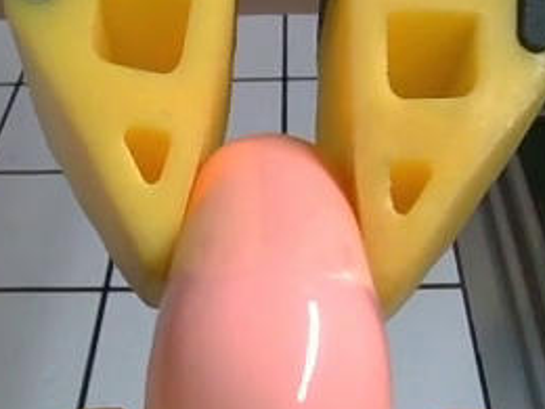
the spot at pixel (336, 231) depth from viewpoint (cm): 8.4
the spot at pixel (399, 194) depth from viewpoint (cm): 9.4
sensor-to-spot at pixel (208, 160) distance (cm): 9.3
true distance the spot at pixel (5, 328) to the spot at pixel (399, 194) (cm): 39.9
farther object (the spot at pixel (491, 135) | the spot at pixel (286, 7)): spot at pixel (286, 7)
